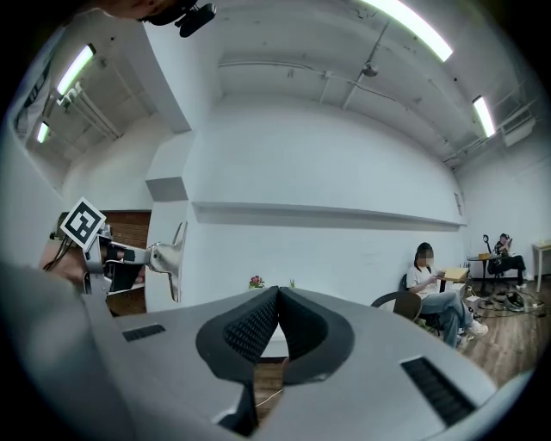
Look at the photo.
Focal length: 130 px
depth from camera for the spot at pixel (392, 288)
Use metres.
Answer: The camera is 1.149 metres from the spot at pixel (392, 288).
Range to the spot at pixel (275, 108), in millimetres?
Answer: The spot at pixel (275, 108) sits about 1321 millimetres away.
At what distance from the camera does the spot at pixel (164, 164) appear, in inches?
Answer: 34.5 inches.
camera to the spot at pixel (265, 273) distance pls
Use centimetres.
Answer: It's about 110.2 centimetres away.
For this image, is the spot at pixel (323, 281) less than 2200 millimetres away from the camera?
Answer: Yes.
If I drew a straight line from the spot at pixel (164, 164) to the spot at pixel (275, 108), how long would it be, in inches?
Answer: It's about 55.5 inches.
